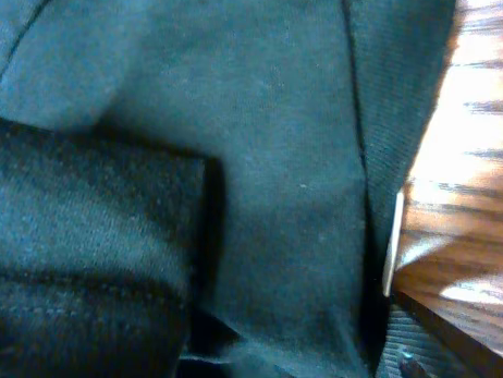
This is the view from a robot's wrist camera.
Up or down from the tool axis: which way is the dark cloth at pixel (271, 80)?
up
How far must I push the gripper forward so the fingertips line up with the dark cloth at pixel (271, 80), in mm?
~13 mm
